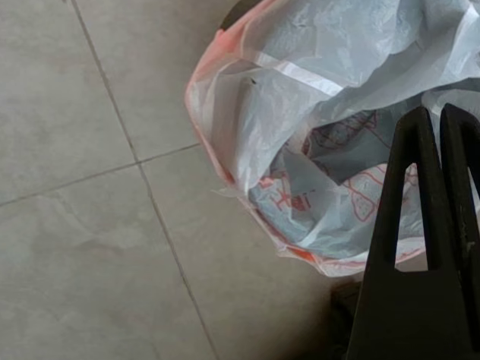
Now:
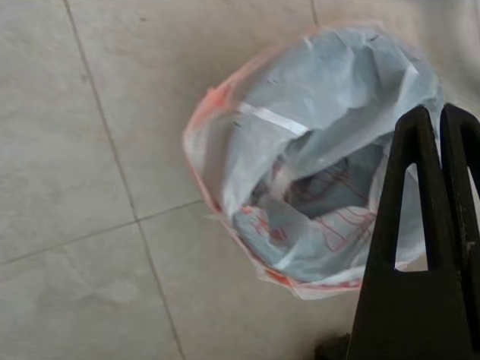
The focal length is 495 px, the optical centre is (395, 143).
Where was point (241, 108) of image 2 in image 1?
[259, 60]
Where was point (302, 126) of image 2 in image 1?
[335, 85]
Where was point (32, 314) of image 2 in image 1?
[28, 261]
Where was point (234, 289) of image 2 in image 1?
[246, 234]
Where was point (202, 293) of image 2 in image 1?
[212, 238]
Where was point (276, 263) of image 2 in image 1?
[300, 241]
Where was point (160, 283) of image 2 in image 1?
[166, 228]
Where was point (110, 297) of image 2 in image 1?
[112, 243]
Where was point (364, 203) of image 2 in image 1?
hidden
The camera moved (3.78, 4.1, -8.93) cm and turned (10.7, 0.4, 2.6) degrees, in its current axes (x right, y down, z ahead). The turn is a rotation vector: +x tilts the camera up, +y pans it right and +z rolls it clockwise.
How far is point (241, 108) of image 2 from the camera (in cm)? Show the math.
Match in image 1: (259, 60)
Lens distortion: small
Corrected for the turn = (259, 60) rotated by (-10.7, -0.4, -2.6) degrees = (255, 159)
Parallax in y = 159 - 108 = 51 px
Pixels from centre = 159 - 143 = 16 px
Depth = (focal length * move down - pixels from centre * move ahead) / parallax = (495 * 4.1 - 16 * (-8.93)) / 51 = (2029.5 - (-142.88)) / 51 = 2172.38 / 51 = 42.6 cm
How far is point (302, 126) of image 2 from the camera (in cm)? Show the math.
Match in image 1: (335, 85)
Lens distortion: small
Corrected for the turn = (335, 85) rotated by (-10.7, -0.4, -2.6) degrees = (331, 181)
Parallax in y = 181 - 126 = 55 px
Pixels from centre = 181 - 143 = 38 px
Depth = (focal length * move down - pixels from centre * move ahead) / parallax = (495 * 4.1 - 38 * (-8.93)) / 55 = (2029.5 - (-339.34)) / 55 = 2368.84 / 55 = 43.1 cm
